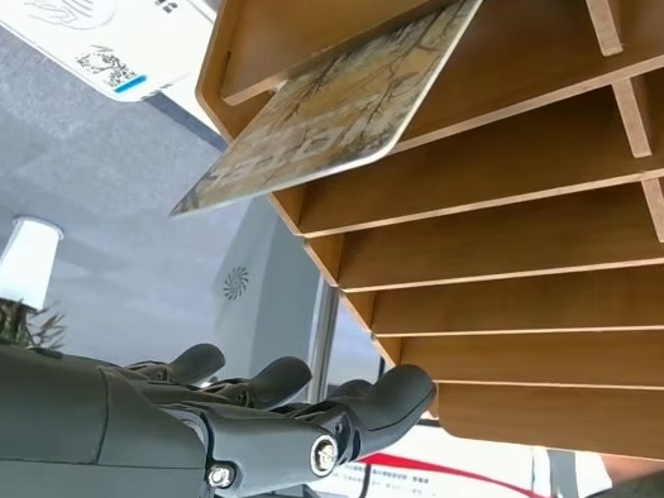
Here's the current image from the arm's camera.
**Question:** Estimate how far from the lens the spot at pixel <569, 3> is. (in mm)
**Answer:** 129

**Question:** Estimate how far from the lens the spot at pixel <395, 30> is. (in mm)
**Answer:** 126

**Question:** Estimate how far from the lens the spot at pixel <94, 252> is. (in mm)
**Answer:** 2771

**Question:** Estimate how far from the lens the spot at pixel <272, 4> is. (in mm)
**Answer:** 162

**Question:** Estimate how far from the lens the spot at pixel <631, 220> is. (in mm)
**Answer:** 151

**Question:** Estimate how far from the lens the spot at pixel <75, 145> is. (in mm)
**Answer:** 1796

